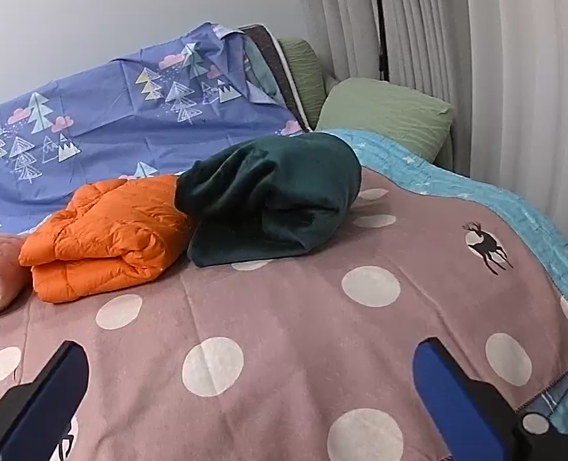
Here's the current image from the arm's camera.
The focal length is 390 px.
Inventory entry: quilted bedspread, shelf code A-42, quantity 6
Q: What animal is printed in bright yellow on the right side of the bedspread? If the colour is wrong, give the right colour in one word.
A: Black
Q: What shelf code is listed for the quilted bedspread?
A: Shelf code A-42
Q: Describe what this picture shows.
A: Two bundles of soft fabric, one orange and one dark green, lie on a bed with a spotted cover, with pillows and curtains behind and gripper fingers at the bottom edge.
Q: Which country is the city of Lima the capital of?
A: Lima is the capital of Peru.
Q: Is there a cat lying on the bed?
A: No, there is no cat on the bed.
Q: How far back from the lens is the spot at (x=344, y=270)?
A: 47.3 centimetres.
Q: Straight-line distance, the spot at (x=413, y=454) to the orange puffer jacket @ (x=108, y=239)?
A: 44.1 centimetres.
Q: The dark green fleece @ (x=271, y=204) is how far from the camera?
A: 50.9 centimetres.
